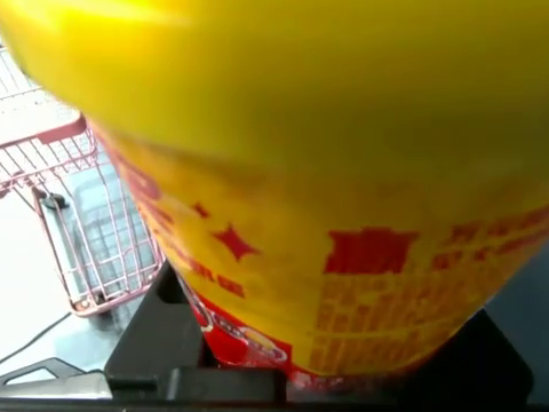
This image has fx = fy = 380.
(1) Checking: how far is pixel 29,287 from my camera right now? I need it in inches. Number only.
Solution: 45.9
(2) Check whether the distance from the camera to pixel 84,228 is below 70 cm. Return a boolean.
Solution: false
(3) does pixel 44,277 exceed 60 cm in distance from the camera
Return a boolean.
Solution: true
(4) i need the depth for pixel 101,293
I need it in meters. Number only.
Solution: 1.165
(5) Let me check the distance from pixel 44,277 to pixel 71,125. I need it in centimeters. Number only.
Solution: 79.3
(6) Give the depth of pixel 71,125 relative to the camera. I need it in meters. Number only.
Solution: 0.604
